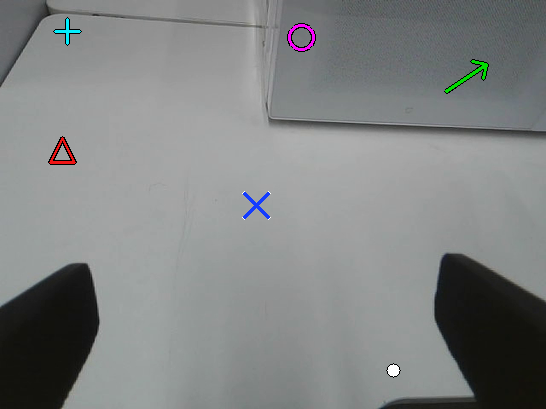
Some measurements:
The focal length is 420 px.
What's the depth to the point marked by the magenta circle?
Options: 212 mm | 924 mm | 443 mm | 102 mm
443 mm
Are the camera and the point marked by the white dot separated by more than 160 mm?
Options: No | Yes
Yes
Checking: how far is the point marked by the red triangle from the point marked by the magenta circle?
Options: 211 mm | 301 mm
301 mm
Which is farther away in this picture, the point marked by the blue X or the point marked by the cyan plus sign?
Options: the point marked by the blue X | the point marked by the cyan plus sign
the point marked by the cyan plus sign
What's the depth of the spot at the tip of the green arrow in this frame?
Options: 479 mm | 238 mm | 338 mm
479 mm
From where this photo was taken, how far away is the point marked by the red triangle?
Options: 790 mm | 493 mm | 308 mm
493 mm
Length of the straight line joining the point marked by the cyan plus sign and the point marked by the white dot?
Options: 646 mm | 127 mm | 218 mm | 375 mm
646 mm
